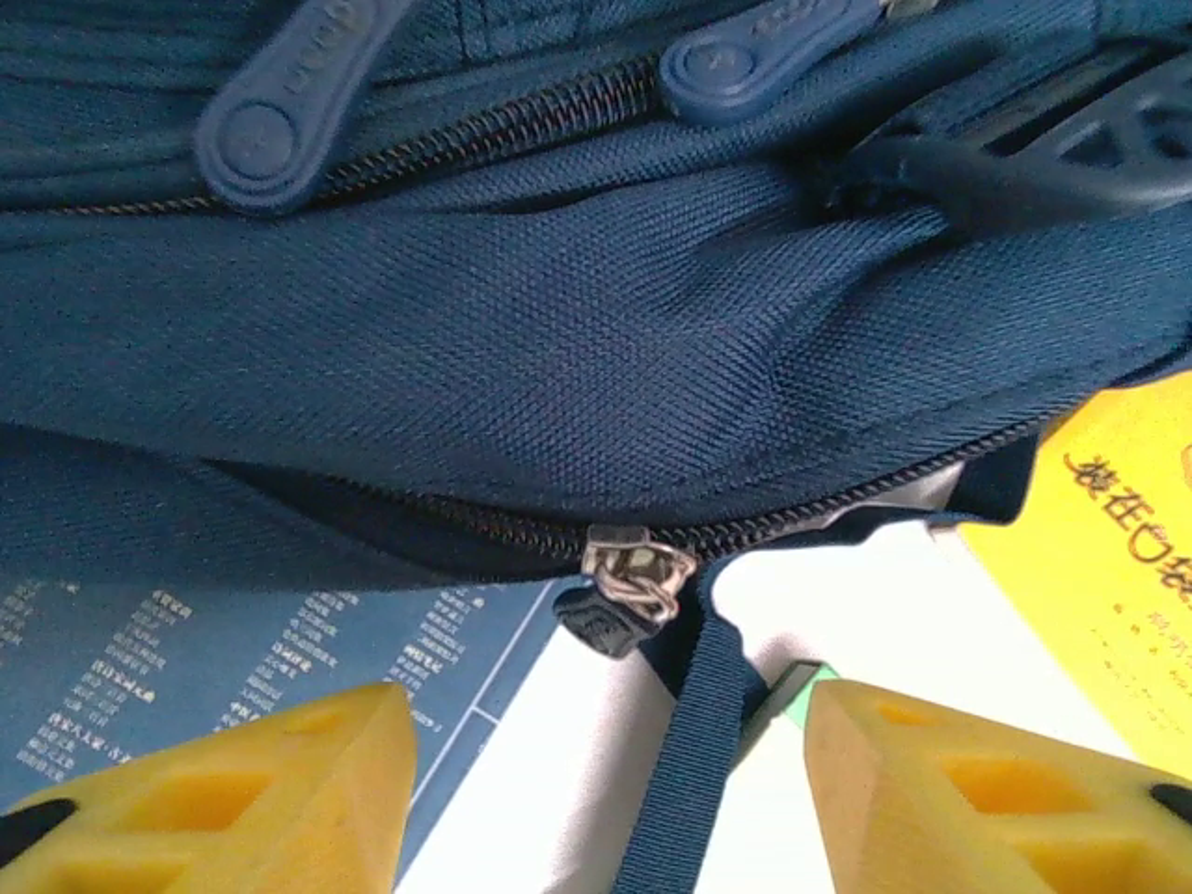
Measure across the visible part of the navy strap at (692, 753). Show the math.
Actual span ≈ 2.1 cm
Edge pixels: (663, 745), (733, 766)
Span in pixels = sqrt((733 - 663)^2 + (766 - 745)^2) = 73 px
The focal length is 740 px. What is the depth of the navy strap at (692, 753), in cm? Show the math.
Depth = focal length * actual span / span in pixels = 740 * 2.1 / 73 = 21.3 cm
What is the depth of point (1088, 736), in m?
0.237
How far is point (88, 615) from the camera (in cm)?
18.0
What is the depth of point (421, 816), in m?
0.192
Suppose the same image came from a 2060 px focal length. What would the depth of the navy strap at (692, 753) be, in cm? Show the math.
Depth = focal length * actual span / span in pixels = 2060 * 2.1 / 73 = 59.3 cm
